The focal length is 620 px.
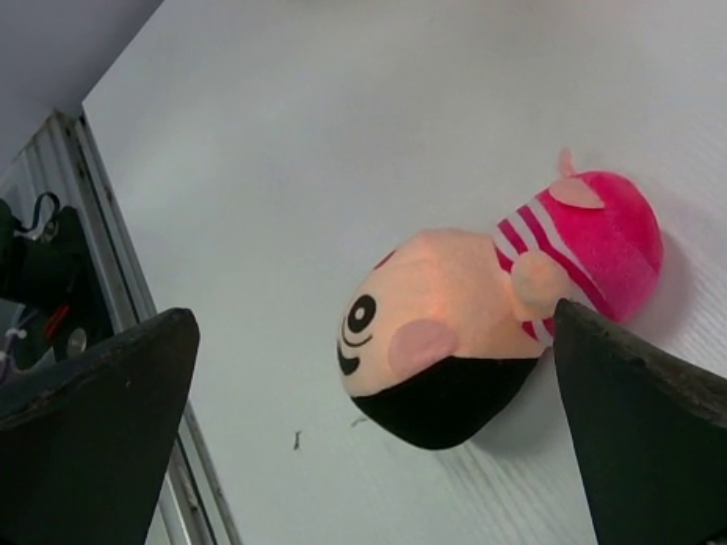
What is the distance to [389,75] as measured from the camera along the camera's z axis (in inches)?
18.62

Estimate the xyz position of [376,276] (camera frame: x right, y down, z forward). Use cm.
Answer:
(0.7, 0.2, 30.6)

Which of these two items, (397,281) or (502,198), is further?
(502,198)

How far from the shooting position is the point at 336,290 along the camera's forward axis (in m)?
0.44

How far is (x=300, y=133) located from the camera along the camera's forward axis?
514 mm

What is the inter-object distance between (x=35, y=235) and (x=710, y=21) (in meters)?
0.70

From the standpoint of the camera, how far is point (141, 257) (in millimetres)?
593

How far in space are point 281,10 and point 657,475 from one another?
23.00 inches

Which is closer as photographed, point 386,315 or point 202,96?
point 386,315

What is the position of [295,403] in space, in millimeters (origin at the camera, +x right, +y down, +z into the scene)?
(-46, 88, 429)

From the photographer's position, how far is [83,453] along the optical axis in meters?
0.10

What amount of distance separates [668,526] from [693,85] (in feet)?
1.03

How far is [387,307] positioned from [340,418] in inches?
5.60

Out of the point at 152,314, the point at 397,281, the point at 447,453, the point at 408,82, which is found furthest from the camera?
the point at 152,314

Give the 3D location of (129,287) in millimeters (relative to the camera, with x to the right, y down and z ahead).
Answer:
(-218, 13, 590)

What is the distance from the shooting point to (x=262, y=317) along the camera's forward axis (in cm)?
47.3

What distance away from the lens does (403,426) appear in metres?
0.29

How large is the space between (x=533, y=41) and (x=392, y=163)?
0.418 feet

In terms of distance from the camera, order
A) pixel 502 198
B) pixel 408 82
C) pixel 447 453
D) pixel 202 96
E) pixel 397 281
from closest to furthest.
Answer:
pixel 397 281
pixel 447 453
pixel 502 198
pixel 408 82
pixel 202 96

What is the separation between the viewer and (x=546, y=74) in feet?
1.27

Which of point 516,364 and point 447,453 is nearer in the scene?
point 516,364

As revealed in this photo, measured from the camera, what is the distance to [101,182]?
2.254ft

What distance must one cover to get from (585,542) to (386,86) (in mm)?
335
